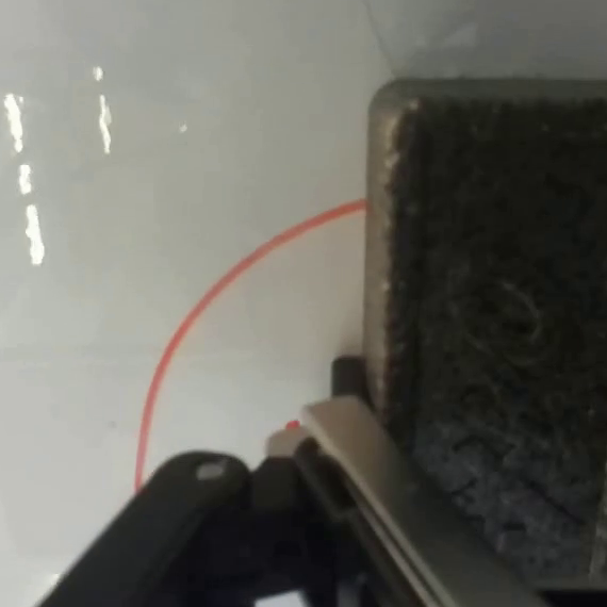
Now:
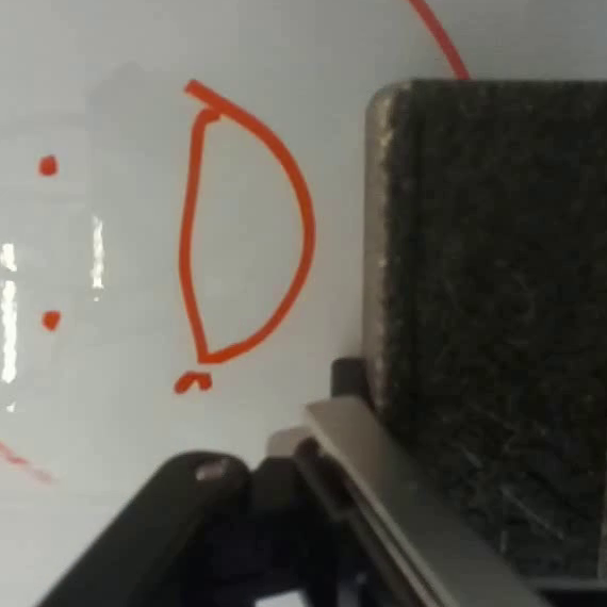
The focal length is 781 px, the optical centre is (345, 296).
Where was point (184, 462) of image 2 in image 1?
on the gripper
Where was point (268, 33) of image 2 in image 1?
hidden
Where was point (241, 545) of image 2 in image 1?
on the gripper
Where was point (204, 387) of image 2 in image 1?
hidden
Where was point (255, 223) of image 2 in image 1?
hidden
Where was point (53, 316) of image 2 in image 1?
hidden
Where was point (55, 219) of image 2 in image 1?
hidden
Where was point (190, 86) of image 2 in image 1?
hidden
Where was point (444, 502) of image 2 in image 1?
on the gripper
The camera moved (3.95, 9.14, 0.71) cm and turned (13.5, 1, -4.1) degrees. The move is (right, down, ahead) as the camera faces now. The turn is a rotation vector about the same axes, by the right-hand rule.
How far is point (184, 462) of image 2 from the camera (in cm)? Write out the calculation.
In image 1: it moves with the camera, so can't triangulate
Depth by eye ≈ 11.5 cm
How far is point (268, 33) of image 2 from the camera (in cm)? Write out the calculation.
In image 1: hidden, so can't triangulate
Depth by eye ≈ 15.0 cm
